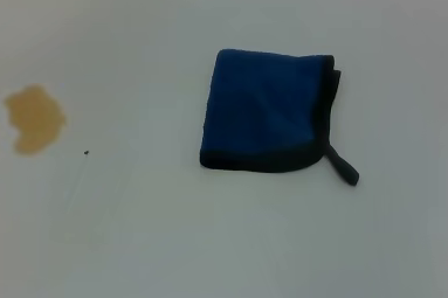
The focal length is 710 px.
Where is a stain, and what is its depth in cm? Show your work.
Location: (35, 115)
Endpoints: (16, 128), (60, 106)
Apparent size = √((60 - 16)² + (128 - 106)²) = 49 px
Actual size ≈ 4.2 cm
Depth = focal length · actual size / apparent size = 710 · 4.2 / 49 = 60.9 cm
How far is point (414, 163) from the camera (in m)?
0.576
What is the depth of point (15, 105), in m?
0.624
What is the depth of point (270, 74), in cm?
61.6
